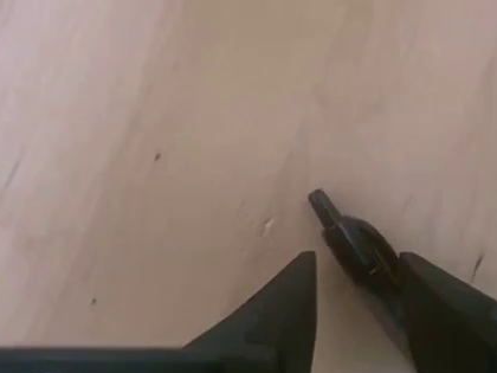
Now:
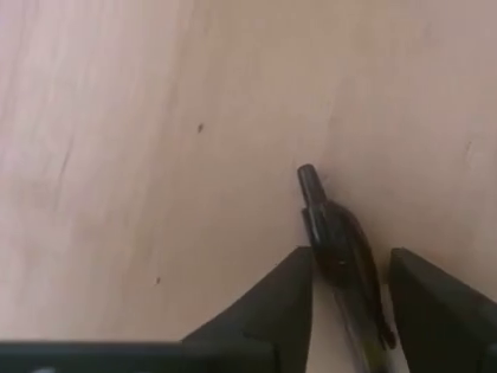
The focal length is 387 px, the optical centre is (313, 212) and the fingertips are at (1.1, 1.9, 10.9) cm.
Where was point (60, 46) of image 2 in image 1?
[26, 58]
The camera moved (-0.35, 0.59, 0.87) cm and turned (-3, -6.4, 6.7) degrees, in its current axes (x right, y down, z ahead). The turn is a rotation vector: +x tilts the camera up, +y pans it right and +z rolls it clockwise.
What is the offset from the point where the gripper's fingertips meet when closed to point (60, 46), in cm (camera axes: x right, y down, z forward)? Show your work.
Same point in image 1: (26, 58)
Lens distortion: small
Corrected for the turn = (26, 58) rotated by (3, 6.4, -6.7) degrees = (68, 77)
Shift in y = 77 - 46 = 31 px
Pixels from centre = 77 - 212 = -135 px
Depth = (focal length * move down - pixels from centre * move ahead) / shift = (387 * 0.59 - (-135) * 0.87) / 31 = (228.33 - (-117.45)) / 31 = 345.78 / 31 = 11.2 cm
Right of the camera = (x - centre x) * depth / focal length = (60 - 313) * 11.2 / 387 = -7.3 cm
Down from the camera = (y - centre y) * depth / focal length = (46 - 212) * 11.2 / 387 = -4.8 cm
From the fingertips = (right, down, depth) - fingertips = (-7.3, -4.8, 11.2) - (1.1, 1.9, 10.9) = (-8.4, -6.7, 0.3) cm
If I closed now, would that point be between the fingertips? no
